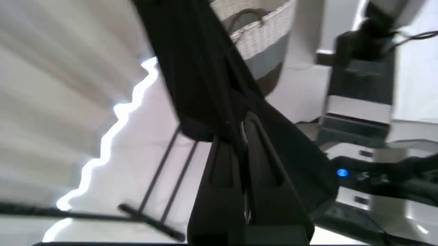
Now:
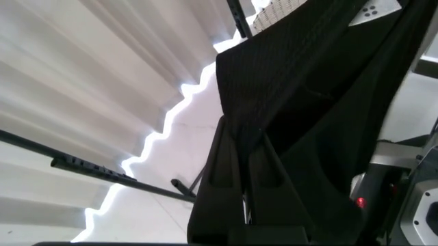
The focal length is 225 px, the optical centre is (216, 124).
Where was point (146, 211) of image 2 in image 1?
out of view
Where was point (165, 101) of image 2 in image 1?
[98, 125]
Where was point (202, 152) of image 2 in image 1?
[147, 169]
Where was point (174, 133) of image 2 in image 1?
[114, 156]
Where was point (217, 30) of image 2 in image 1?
[142, 49]
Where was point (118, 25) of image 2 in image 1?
[27, 50]
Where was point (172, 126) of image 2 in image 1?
[111, 149]
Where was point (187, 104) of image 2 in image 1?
[123, 124]
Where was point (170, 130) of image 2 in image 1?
[110, 154]
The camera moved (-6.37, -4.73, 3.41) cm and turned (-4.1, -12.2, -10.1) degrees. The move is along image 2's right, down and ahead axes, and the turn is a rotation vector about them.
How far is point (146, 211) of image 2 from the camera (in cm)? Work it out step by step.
In image 1: out of view, so can't triangulate
Estimated depth: about 123.9 cm
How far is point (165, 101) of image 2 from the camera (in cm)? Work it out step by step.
In image 1: (98, 125)
Lens distortion: small
Corrected for the turn = (98, 125) rotated by (4.1, 12.2, 10.1) degrees = (156, 94)
Disparity in x = 156 - 165 = -9 px, too small to triangulate
Estimated depth: about 137.5 cm
